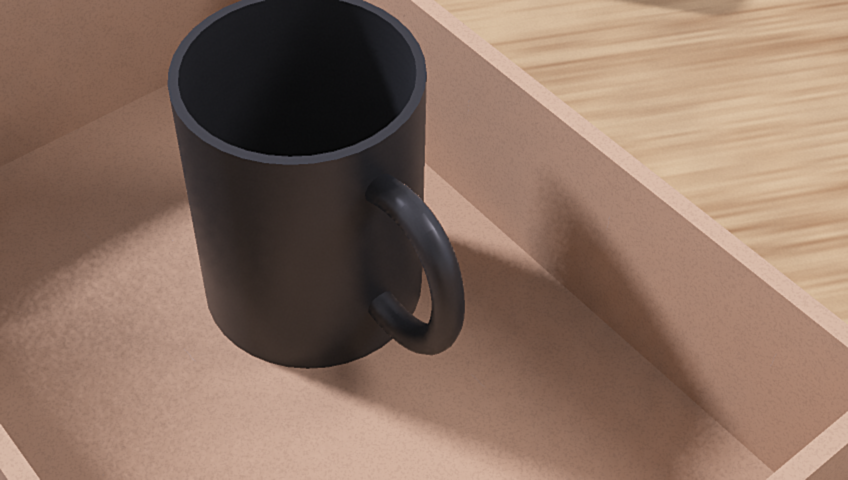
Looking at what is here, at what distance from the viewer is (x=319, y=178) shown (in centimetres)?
35.9

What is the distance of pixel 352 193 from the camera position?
14.49 inches

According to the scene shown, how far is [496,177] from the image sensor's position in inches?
17.79

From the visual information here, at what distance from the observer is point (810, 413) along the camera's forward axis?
0.374 meters

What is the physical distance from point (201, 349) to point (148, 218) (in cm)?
6.4

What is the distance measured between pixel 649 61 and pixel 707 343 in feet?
0.566

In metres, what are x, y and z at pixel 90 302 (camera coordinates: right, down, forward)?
(-0.115, 0.021, 0.443)

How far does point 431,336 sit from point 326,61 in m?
0.100

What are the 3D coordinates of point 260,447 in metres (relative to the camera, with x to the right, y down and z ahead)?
(-0.052, 0.065, 0.407)

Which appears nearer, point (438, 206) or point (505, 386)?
point (505, 386)

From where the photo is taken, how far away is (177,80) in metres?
0.375

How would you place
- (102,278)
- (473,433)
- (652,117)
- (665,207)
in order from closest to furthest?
(665,207)
(473,433)
(102,278)
(652,117)

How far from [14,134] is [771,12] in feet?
1.041

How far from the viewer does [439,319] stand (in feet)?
1.228

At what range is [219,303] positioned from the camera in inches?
16.60

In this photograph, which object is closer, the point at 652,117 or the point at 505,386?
the point at 505,386

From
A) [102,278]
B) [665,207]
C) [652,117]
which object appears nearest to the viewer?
[665,207]

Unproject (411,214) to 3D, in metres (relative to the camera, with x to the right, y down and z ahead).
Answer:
(-0.003, -0.007, 0.360)

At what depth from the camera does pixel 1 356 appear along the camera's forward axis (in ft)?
1.405

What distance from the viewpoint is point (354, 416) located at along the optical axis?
41.5 centimetres

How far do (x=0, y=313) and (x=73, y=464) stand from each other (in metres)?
0.068

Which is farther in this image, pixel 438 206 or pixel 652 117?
pixel 652 117

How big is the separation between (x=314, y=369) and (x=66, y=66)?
151 mm
